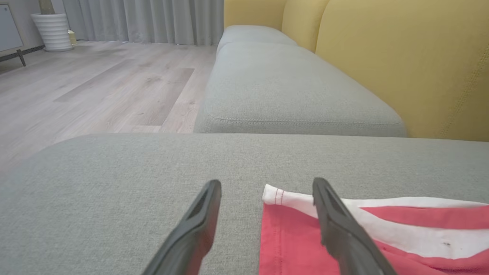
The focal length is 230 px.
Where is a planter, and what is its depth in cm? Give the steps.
Pixel: (51, 23)
Edges: (40, 34), (67, 28)
Apparent size = sqrt((67 - 40)^2 + (34 - 28)^2) = 28 px
Real size ≈ 27.8 cm
Distance from the camera = focal length * real size / apparent size = 230 * 27.8 / 28 = 228.4 cm
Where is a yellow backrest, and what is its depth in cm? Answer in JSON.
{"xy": [454, 49], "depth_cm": 52.4}
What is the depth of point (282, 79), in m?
0.696
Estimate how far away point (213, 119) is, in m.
0.547
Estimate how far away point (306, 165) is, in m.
0.315
